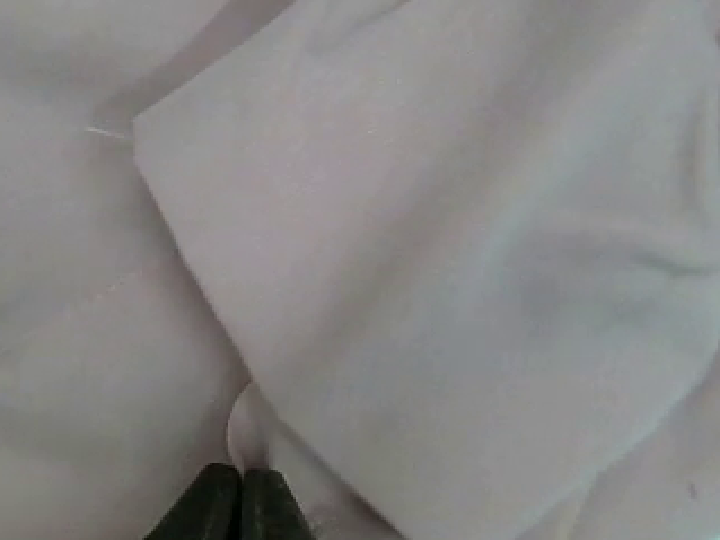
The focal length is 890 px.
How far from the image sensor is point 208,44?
0.535ft

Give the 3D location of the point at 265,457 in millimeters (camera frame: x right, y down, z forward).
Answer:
(-18, 35, 163)

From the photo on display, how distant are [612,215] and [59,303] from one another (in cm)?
10.3

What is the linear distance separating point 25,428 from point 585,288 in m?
0.110

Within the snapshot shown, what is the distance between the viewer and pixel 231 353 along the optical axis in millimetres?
172

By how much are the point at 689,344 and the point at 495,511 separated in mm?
49

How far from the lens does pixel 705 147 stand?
6.65 inches

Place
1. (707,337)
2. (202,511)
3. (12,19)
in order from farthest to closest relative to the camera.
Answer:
(707,337)
(12,19)
(202,511)

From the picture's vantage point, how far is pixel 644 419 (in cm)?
17.2

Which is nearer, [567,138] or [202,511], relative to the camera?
[202,511]

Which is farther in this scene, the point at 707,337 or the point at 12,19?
the point at 707,337

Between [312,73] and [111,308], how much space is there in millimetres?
58

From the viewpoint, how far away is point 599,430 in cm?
16.9

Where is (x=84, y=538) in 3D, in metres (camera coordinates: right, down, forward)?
(-0.057, 0.055, 0.172)

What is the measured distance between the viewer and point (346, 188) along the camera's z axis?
16.0cm

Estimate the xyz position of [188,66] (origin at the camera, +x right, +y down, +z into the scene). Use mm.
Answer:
(-31, -36, 163)

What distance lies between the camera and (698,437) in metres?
0.189

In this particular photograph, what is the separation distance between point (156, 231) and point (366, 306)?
44 millimetres

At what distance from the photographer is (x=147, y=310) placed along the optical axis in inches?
6.67

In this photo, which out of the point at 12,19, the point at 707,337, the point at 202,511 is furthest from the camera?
the point at 707,337

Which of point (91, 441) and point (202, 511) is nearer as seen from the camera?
point (202, 511)

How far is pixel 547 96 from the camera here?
0.160m
